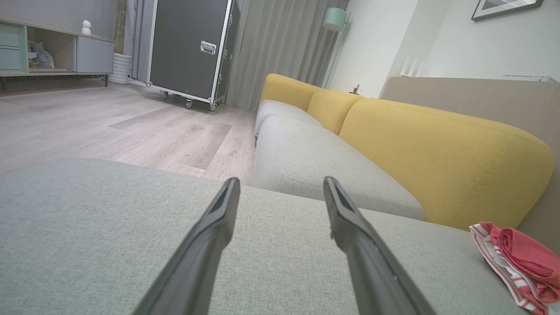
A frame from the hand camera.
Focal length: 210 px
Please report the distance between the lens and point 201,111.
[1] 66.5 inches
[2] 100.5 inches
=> [2] 100.5 inches
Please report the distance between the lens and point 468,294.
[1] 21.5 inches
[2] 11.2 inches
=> [2] 11.2 inches
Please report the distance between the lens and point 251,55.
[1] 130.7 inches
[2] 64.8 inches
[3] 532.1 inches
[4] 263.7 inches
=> [1] 130.7 inches
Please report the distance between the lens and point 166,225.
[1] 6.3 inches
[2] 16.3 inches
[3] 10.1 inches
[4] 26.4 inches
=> [3] 10.1 inches
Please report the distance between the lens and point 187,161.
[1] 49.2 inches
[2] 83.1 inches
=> [1] 49.2 inches
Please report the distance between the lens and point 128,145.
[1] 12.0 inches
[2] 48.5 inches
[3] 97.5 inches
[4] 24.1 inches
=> [2] 48.5 inches
